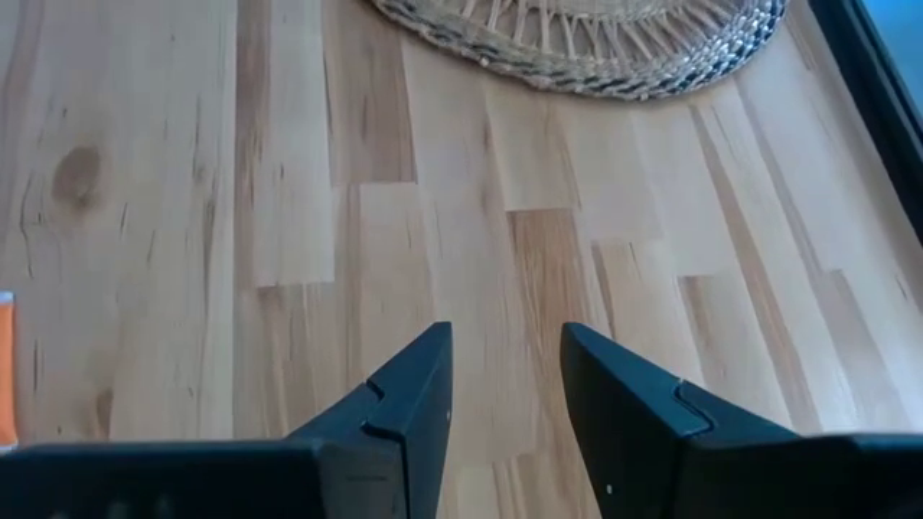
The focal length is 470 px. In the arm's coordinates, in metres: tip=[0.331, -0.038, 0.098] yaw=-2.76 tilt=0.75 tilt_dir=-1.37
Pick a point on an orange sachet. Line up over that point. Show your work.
Orange sachet: at (7, 402)
Going straight down, the gripper lands at: (453, 391)
Gap right in the picture ≈ -0.169 m
Gap up in the picture ≈ -0.009 m
Picture right, in the arm's axes = (cos(yaw), sin(yaw)) = (cos(-2.76), sin(-2.76)) = (-0.928, -0.372)
Picture up, in the arm's axes = (-sin(yaw), cos(yaw)) = (0.372, -0.928)
Move = gap right × picture right + gap up × picture up = -0.169 × (-0.928, -0.372) + (-0.009) × (0.372, -0.928) = (0.153, 0.071) m
Goal = tip + move = (0.331, -0.038) + (0.153, 0.071) = (0.484, 0.033) m
Length of the move = √(0.153² + 0.071²) = 0.169 m
Lined up before moving (within 0.02 m)? 0.169 ≥ 0.02, so no
